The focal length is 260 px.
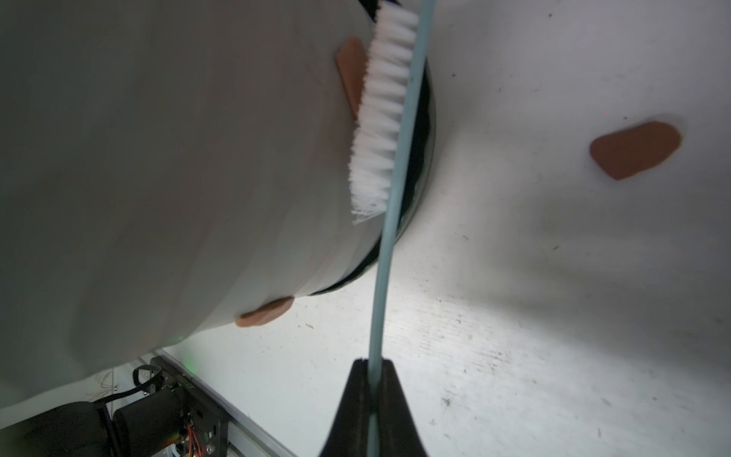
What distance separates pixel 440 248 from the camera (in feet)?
0.53

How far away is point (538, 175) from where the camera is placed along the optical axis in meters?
0.13

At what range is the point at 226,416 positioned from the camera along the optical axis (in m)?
0.28

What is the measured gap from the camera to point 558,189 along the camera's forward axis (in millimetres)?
129

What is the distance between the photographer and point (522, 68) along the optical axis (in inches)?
5.37

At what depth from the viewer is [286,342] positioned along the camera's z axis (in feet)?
0.77

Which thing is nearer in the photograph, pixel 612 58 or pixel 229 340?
pixel 612 58

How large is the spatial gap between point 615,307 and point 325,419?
209 millimetres

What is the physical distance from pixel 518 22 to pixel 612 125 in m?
0.07

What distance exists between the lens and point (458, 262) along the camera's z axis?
15.5 cm

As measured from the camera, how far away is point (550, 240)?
0.430 feet

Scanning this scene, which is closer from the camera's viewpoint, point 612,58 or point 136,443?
point 612,58

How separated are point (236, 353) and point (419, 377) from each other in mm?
208

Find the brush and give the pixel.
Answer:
(381, 119)

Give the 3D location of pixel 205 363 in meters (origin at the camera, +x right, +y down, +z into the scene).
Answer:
(-0.193, 0.153, 0.309)

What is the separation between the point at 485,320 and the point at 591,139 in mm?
101

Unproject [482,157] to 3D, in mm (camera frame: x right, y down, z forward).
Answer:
(67, -38, 147)

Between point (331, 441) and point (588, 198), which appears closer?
point (331, 441)
